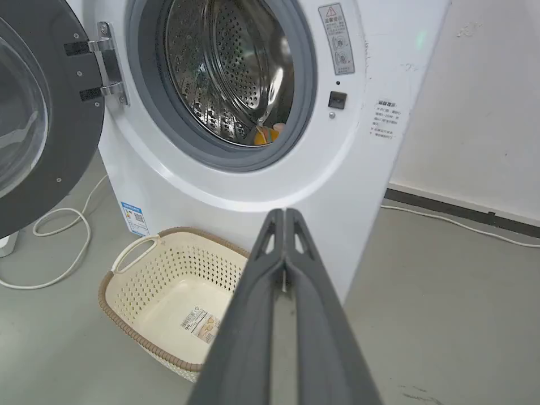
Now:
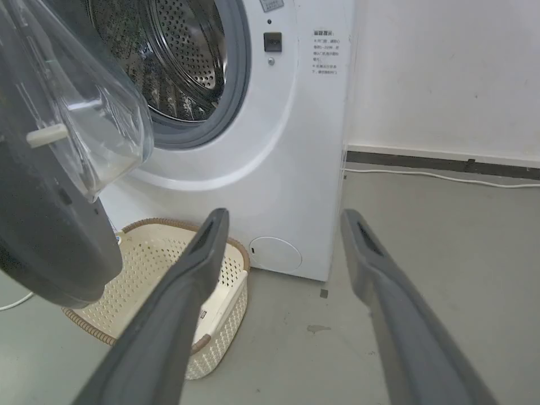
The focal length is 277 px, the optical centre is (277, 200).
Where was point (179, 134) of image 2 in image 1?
[230, 159]
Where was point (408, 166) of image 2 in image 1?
[429, 208]
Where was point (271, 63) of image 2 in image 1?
[331, 116]
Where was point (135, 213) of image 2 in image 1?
[172, 220]
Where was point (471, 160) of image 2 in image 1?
[491, 213]
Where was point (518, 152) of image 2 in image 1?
[538, 213]
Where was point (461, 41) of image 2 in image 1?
[500, 102]
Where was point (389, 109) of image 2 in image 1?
[420, 153]
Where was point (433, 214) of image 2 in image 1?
[448, 261]
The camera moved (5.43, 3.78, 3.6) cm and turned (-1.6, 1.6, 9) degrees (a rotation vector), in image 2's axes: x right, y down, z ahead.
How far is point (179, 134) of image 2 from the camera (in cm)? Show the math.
In image 1: (230, 159)
Lens distortion: small
Without the rotation = (230, 159) rotated by (1.6, -1.6, -9) degrees = (215, 159)
Disparity in x = 215 - 179 = 36 px
Pixels from centre = 215 - 277 = -62 px
Depth = (focal length * move right - pixels from centre * move ahead) / disparity = (277 * 5.43 - (-62) * 3.6) / 36 = (1504.11 - (-223.2)) / 36 = 1727.31 / 36 = 48.0 cm
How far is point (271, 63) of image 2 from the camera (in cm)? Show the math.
In image 1: (331, 116)
Lens distortion: small
Without the rotation = (331, 116) rotated by (1.6, -1.6, -9) degrees = (309, 101)
Disparity in x = 309 - 271 = 38 px
Pixels from centre = 309 - 277 = 32 px
Depth = (focal length * move right - pixels from centre * move ahead) / disparity = (277 * 5.43 - 32 * 3.6) / 38 = (1504.11 - 115.2) / 38 = 1388.91 / 38 = 36.6 cm
